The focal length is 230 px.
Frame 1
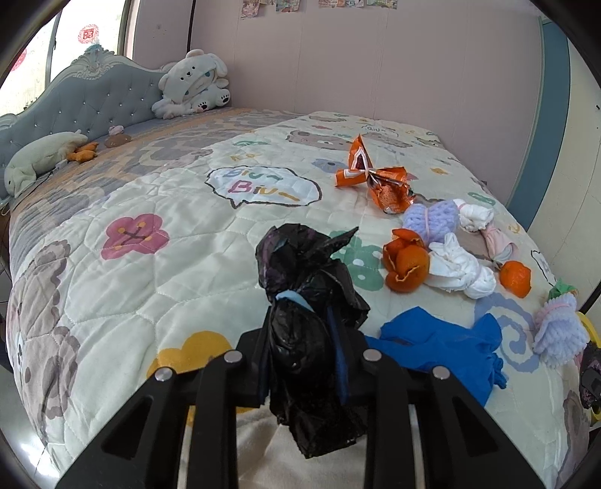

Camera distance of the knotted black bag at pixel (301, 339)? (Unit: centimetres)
8.7 centimetres
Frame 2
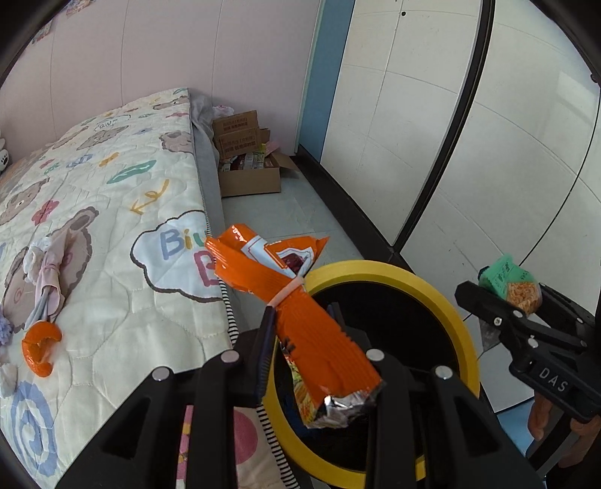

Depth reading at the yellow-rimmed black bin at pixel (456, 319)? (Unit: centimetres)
25.3 centimetres
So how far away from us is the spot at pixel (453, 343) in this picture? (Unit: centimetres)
24.4 centimetres
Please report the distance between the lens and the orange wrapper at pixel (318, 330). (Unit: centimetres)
9.2 centimetres
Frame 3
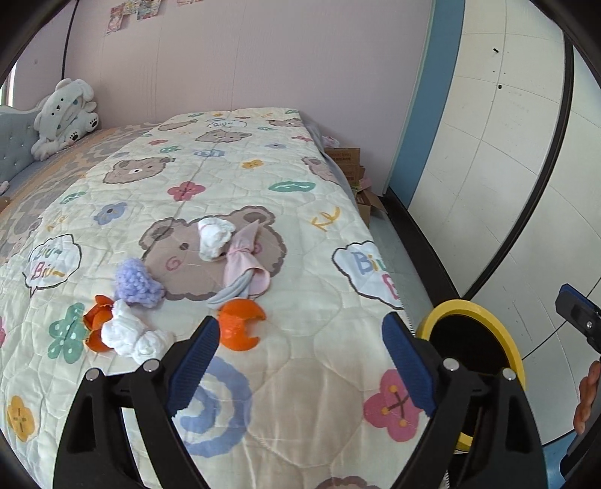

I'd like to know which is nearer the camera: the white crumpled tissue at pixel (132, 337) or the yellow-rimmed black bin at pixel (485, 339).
The white crumpled tissue
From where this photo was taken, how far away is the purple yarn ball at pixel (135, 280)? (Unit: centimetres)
20.2 centimetres
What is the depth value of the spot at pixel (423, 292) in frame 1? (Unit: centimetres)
19.3 centimetres
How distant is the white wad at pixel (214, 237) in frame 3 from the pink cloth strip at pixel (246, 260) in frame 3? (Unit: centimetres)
5.1 centimetres
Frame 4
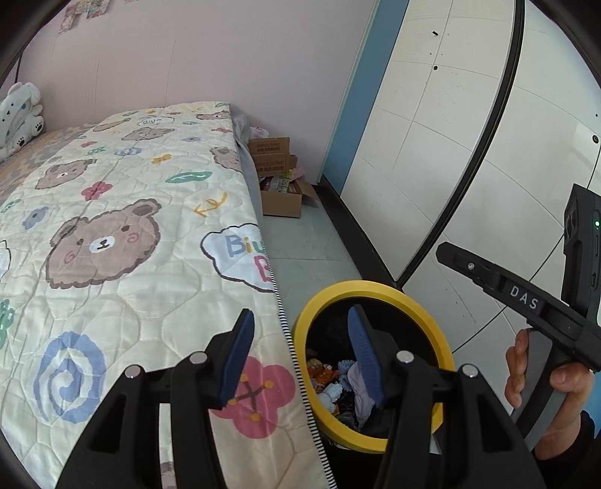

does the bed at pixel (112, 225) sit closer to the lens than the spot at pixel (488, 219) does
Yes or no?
Yes
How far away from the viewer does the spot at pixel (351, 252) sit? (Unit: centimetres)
133.3 centimetres
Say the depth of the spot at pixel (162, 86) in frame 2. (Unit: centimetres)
92.0 centimetres
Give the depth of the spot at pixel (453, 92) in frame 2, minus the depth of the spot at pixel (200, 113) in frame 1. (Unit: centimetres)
-97.0 centimetres
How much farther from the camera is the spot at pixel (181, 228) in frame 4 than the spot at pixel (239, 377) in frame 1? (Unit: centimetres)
25.7 centimetres
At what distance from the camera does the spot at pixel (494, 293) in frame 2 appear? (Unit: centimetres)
10.4 centimetres
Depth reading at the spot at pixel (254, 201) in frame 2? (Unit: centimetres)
127.5 centimetres
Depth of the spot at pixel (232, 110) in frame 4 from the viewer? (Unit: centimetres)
126.1 centimetres
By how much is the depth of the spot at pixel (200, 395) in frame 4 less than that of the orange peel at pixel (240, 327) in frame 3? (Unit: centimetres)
14.7 centimetres
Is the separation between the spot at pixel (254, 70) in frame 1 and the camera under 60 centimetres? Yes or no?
No
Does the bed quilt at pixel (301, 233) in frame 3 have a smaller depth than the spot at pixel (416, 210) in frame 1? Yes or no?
No
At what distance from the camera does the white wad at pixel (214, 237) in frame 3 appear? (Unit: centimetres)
27.3 centimetres
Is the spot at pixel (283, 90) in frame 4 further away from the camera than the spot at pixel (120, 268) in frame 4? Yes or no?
Yes
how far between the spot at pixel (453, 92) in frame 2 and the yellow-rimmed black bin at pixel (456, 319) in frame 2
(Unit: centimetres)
64.8 centimetres
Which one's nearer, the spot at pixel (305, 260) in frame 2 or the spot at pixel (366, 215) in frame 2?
The spot at pixel (305, 260) in frame 2
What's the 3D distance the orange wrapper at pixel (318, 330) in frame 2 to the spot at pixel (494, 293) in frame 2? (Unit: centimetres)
11.4 centimetres
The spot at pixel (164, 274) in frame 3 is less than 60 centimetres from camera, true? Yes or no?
Yes
